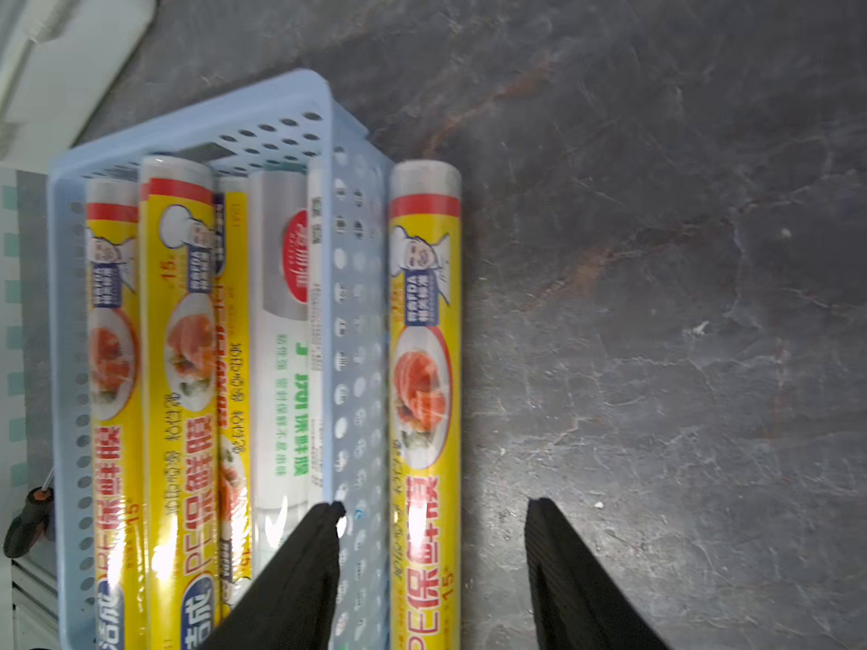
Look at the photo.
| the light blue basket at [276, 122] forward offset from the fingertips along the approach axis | 14.5 cm |
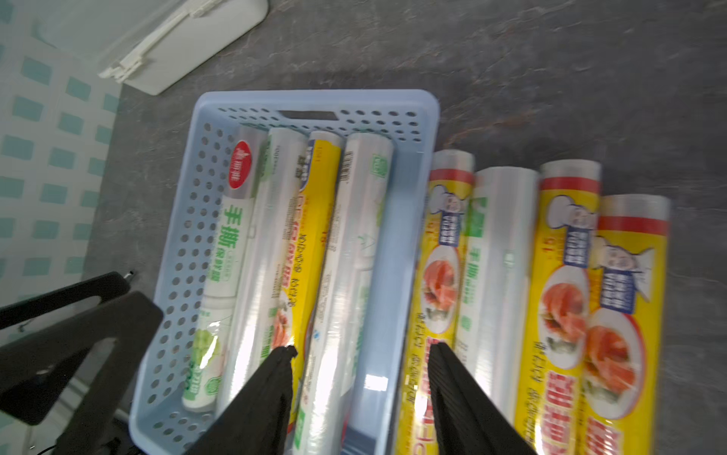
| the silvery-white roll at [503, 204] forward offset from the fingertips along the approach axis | 12.4 cm |
